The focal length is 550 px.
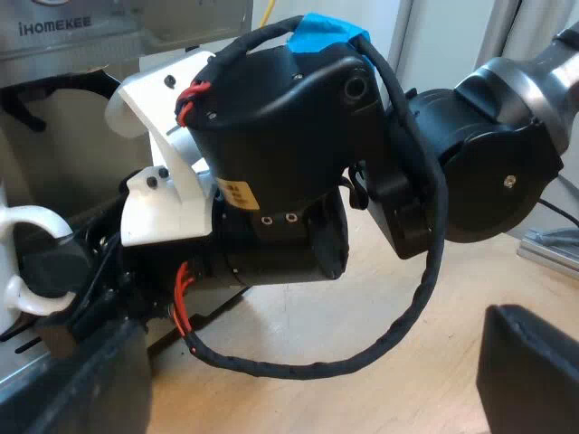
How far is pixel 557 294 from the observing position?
0.564 m

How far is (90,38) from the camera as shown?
0.915 ft

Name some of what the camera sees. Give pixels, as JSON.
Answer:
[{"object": "thin yellow cord", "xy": [269, 13]}]

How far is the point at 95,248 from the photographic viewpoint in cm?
28.9

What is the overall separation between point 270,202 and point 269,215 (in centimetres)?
1.2

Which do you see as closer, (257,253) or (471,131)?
(471,131)

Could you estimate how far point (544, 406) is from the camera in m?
0.094

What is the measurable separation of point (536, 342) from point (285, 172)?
0.130 m

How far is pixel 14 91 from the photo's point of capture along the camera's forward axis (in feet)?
1.034

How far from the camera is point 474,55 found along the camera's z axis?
1152mm

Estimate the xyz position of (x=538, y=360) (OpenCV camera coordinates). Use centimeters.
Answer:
(4.1, 2.2, 9.5)

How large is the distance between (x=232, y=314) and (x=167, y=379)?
86 millimetres

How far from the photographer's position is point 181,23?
1.068 ft

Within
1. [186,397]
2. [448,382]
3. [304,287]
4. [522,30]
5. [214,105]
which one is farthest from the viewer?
[522,30]

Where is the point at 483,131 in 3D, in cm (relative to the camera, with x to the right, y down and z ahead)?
(7.5, -4.0, 22.2)

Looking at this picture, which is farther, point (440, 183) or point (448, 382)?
point (448, 382)

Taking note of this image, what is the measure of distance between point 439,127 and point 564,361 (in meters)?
0.162

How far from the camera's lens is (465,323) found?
507mm
